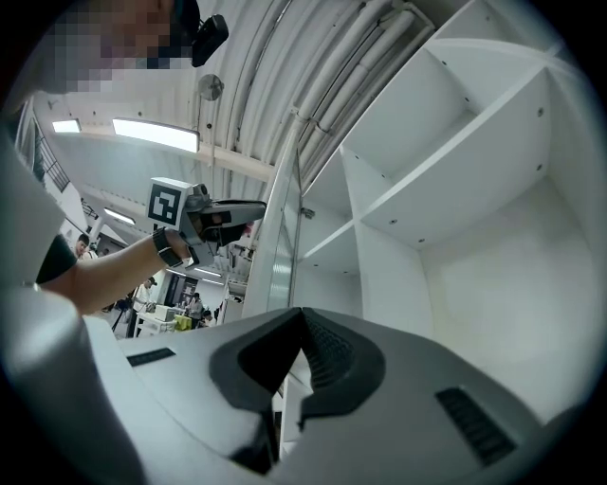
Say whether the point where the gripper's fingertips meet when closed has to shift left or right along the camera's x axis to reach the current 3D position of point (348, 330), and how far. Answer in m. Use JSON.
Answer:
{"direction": "right", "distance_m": 0.032}

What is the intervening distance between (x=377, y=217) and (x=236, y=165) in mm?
1559

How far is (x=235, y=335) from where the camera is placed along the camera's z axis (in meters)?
0.062

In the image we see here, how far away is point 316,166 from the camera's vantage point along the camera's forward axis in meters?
1.120

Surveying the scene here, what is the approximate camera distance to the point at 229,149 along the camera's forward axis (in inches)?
52.50

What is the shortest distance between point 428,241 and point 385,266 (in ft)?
0.541

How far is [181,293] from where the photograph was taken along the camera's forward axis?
11.205 ft

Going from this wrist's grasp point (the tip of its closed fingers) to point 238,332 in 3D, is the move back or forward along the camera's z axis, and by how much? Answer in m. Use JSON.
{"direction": "back", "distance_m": 0.041}

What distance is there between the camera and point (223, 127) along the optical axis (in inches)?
43.97

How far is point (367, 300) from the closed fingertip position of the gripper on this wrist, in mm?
125

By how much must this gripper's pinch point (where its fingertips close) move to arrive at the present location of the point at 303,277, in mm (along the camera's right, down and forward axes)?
(4, 71, 352)

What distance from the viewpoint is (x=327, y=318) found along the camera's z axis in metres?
0.085

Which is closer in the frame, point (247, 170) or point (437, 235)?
point (437, 235)

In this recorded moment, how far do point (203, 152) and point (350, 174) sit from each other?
1.612 meters

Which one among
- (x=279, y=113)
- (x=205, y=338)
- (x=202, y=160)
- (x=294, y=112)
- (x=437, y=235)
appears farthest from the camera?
(x=202, y=160)

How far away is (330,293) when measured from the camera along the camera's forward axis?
0.476 metres

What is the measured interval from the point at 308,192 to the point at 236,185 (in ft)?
5.436

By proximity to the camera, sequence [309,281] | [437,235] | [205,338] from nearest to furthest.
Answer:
1. [205,338]
2. [437,235]
3. [309,281]

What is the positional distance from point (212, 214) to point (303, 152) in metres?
1.048

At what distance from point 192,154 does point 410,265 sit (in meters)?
1.908

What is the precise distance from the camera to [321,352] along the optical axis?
0.259ft

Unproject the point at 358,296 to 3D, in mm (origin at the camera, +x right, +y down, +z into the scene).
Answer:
(197, 204, 475)

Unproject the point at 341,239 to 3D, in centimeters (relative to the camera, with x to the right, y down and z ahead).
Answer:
(8.3, 0.0, 30.7)

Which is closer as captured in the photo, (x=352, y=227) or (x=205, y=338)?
(x=205, y=338)

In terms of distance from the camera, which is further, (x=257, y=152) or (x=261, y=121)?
(x=257, y=152)

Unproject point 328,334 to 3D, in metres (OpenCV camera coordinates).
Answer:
(0.014, 0.056, 0.074)

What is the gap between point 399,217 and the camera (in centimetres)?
22.2
